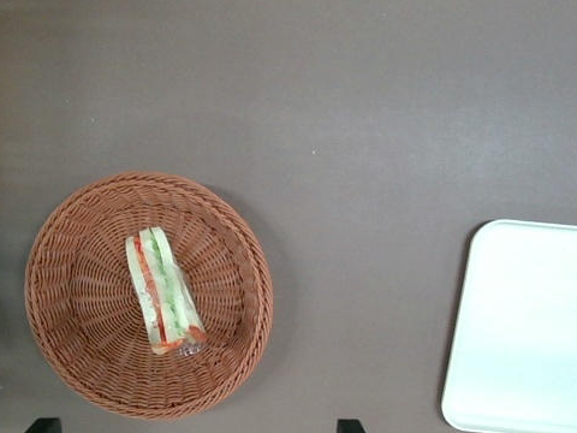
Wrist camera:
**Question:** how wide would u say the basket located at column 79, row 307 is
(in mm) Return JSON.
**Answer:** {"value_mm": 290}

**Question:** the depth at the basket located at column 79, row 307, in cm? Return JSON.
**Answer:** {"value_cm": 59.3}

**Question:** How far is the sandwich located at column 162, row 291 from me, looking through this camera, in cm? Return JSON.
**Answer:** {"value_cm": 49.6}

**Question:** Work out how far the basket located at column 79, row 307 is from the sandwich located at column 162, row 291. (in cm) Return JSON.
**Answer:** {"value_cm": 15.7}

